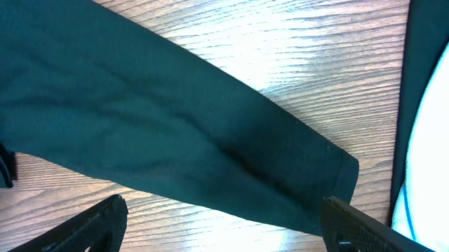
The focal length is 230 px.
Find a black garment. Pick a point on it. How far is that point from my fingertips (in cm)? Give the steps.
Where the fingertips would meet: at (221, 208), depth ≈ 9.5 cm
Black garment: at (121, 108), depth ≈ 26.5 cm
Forward = object depth - fingertip depth = 26.5 - 9.5 = 17.0 cm
Right of the fingertips ≈ -11.8 cm
Down from the fingertips ≈ -5.5 cm
Distance = √(forward² + right² + down²) = √(17.0² + (-11.8)² + (-5.5)²) = 21.4 cm
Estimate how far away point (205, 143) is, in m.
0.257
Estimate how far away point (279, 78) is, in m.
0.236
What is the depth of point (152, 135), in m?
0.265
